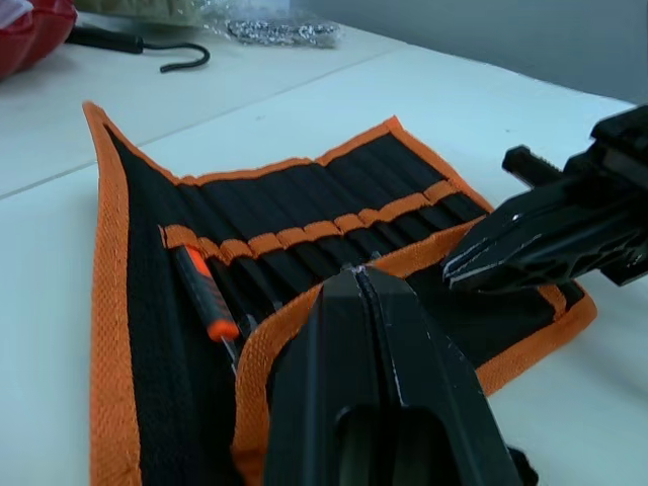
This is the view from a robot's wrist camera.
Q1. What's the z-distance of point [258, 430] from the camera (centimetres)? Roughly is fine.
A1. 10 centimetres

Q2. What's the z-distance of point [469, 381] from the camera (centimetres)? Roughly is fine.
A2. 6 centimetres

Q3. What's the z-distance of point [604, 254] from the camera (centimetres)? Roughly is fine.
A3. 14 centimetres

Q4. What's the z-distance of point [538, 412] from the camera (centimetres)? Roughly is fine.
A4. 13 centimetres

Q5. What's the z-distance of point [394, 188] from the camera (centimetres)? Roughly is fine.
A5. 22 centimetres

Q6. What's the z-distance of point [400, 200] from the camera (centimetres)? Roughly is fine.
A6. 21 centimetres

